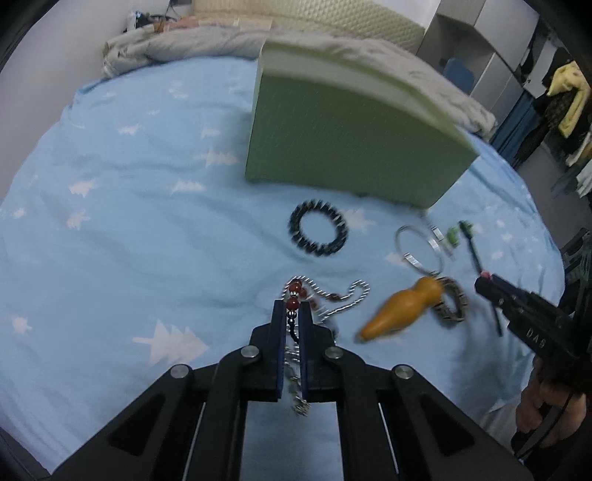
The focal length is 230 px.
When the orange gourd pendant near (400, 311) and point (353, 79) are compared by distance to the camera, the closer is the orange gourd pendant near (400, 311).
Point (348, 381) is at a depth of 5.7 cm.
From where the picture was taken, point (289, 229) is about 19.0 cm away.
